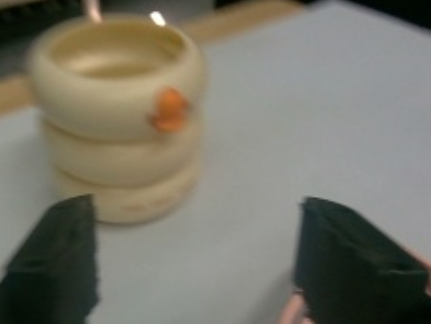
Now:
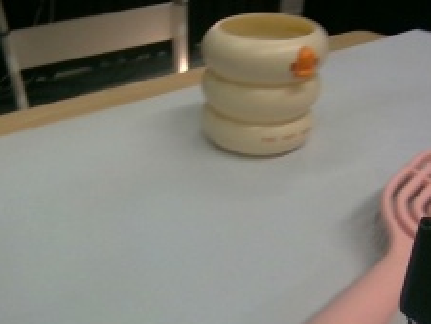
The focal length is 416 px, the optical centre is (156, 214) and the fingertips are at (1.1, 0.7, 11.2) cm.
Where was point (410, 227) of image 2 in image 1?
out of view
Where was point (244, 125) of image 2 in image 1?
[100, 188]
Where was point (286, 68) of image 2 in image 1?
[143, 120]
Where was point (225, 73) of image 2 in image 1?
[62, 125]
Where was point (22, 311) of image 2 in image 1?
out of view
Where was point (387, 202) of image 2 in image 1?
out of view
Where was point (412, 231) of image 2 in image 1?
out of view
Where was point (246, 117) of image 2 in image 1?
[100, 180]
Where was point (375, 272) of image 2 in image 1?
out of view
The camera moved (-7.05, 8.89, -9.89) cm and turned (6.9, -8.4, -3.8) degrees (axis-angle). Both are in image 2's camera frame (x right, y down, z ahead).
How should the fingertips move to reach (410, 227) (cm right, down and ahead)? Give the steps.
In image 1: out of view, so can't triangulate
Depth ≈ 24.6 cm
Right of the camera = (x - centre x) × depth / focal length = (410 - 156) × 24.6 / 416 = 15.0 cm
Down from the camera = (y - centre y) × depth / focal length = (227 - 214) × 24.6 / 416 = 0.8 cm
Offset = (right, down, depth) - fingertips = (15.0, 0.8, 24.6) - (1.1, 0.7, 11.2) = (13.9, 0.1, 13.4) cm
If I closed now, would that point be between the fingertips? no
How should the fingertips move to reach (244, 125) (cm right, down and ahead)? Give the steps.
In image 1: (100, 188)
Lens distortion: small
Corrected for the turn = (100, 188) rotated by (-6.9, 8.4, 3.8) degrees = (162, 237)
Shift in y = 237 - 125 = 112 px
Pixels from centre = 237 - 214 = 23 px
Depth = (focal length × move down - pixels from centre × move ahead) / shift = (416 × 8.89 - 23 × (-9.89)) / 112 = (3698.24 - (-227.47)) / 112 = 3925.71 / 112 = 35.1 cm
Right of the camera = (x - centre x) × depth / focal length = (244 - 156) × 35.1 / 416 = 7.4 cm
Down from the camera = (y - centre y) × depth / focal length = (125 - 214) × 35.1 / 416 = -7.5 cm
Offset = (right, down, depth) - fingertips = (7.4, -7.5, 35.1) - (1.1, 0.7, 11.2) = (6.3, -8.2, 23.9) cm
If I closed now, would that point be between the fingertips? no
